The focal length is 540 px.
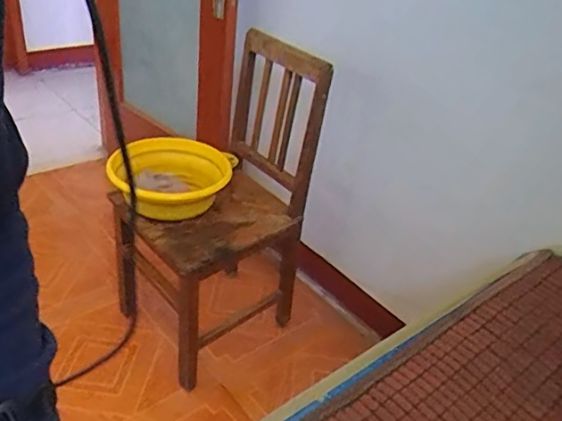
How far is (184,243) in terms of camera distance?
54.64 inches

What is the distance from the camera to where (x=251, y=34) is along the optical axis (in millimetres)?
1436

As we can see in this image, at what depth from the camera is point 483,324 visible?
863 millimetres

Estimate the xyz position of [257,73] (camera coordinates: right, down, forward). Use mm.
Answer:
(-65, -374, 1486)

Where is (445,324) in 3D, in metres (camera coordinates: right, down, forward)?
(0.262, 0.181, 0.866)

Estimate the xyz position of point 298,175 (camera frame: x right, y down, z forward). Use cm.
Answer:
(4.6, -9.2, 142.4)

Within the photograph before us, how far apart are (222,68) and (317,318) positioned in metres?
0.88

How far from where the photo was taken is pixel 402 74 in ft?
3.36

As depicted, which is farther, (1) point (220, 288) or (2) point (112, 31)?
(2) point (112, 31)

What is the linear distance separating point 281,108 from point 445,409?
0.92 m

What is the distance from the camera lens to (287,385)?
1.58 m

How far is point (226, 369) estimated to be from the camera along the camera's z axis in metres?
1.57

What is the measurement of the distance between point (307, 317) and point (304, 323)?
23 millimetres

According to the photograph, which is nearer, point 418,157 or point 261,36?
point 418,157

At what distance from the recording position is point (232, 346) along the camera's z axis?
162.3 centimetres

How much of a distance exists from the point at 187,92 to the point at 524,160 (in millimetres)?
1389

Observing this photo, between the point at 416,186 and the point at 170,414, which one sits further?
the point at 170,414

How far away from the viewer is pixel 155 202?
4.433 feet

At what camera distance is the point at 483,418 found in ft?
2.39

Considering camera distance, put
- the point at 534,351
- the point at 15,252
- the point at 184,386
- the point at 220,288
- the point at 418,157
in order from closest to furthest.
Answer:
1. the point at 15,252
2. the point at 534,351
3. the point at 418,157
4. the point at 184,386
5. the point at 220,288

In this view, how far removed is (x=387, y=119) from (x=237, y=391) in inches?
33.80

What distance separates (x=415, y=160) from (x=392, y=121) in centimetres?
10.2

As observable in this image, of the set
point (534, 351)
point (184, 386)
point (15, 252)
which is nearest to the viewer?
point (15, 252)
